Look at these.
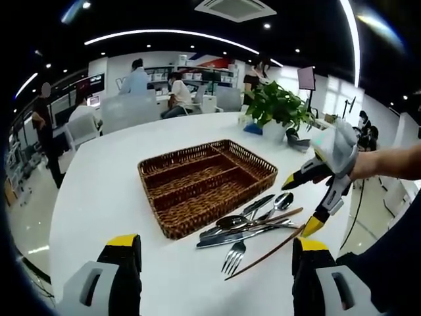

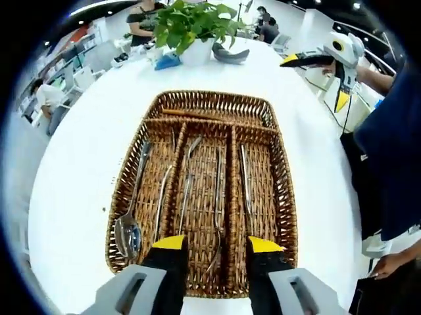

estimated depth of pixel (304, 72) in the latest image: 2049mm.
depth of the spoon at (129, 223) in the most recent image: 156mm.
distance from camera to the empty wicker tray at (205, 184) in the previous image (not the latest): 343mm.
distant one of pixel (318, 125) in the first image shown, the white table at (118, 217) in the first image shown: Pixel (318, 125) in the first image shown.
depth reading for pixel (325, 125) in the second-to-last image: 2222mm.
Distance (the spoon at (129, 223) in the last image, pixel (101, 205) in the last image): 105mm.
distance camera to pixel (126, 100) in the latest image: 327mm.
